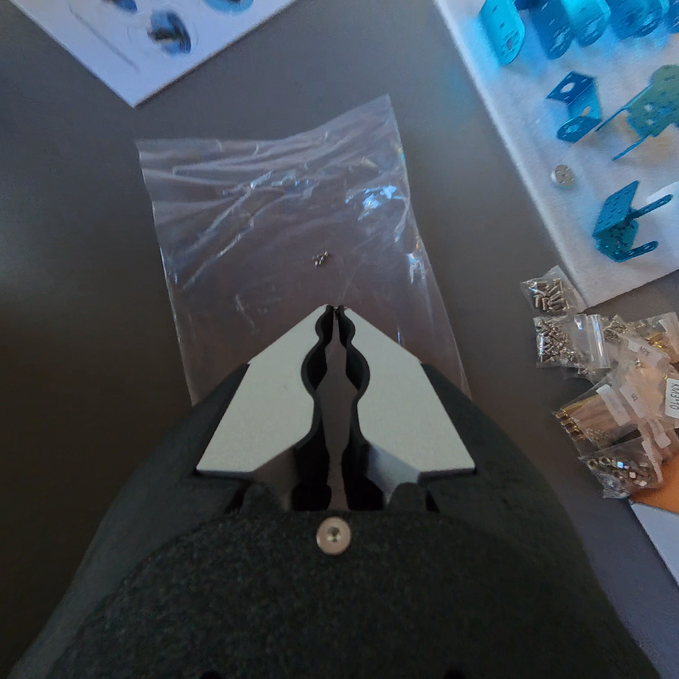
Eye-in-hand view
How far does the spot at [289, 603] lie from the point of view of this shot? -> 4cm
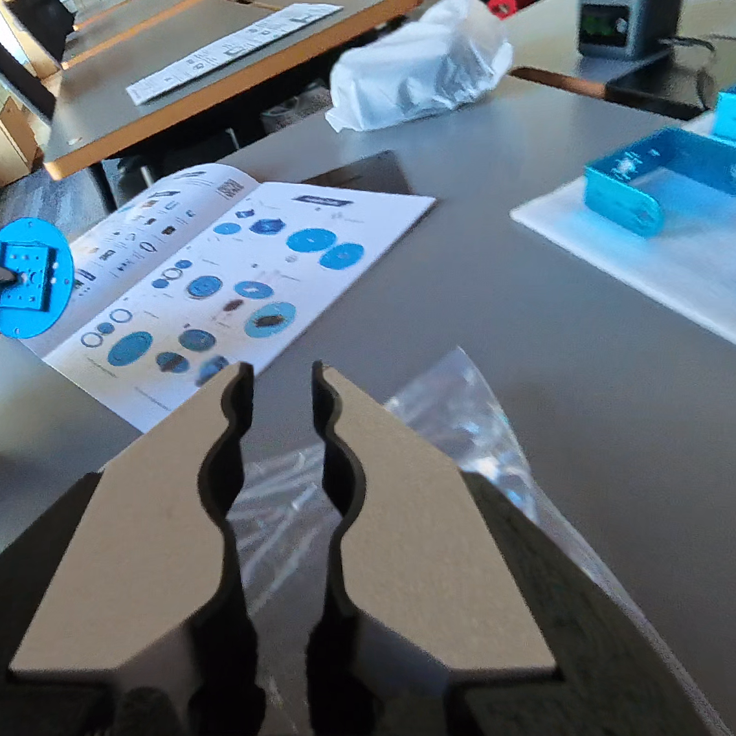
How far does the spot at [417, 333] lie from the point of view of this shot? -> 33cm
